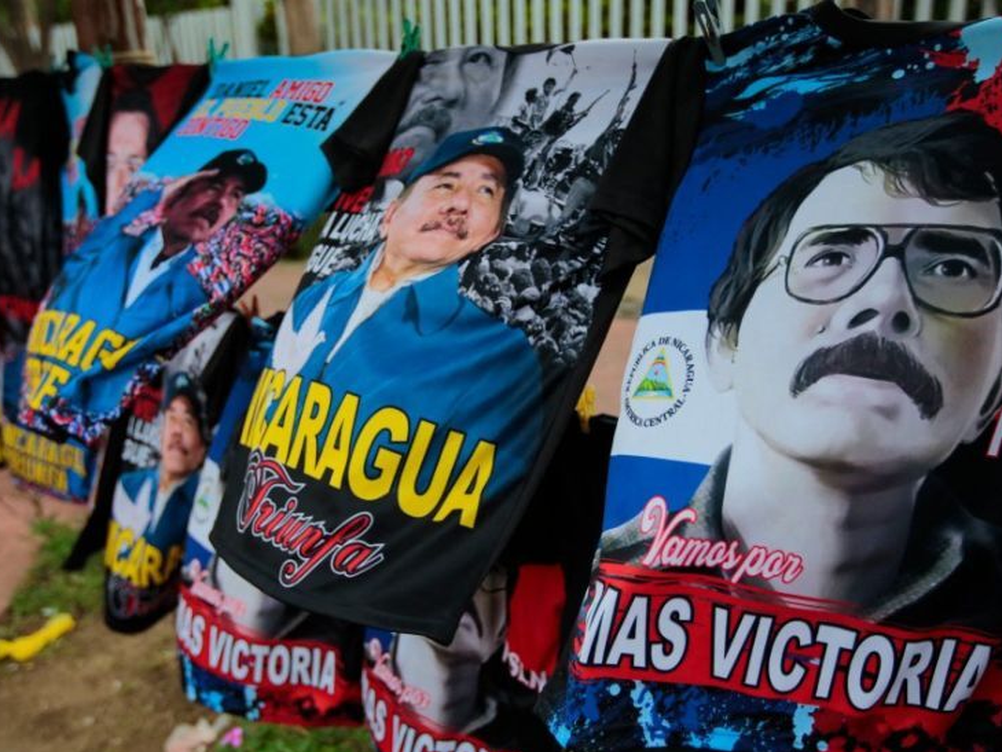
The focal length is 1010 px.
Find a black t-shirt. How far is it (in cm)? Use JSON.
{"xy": [436, 332], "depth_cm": 94.5}
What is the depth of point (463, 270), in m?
0.961
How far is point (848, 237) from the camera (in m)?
0.788
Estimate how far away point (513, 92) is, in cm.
104.6
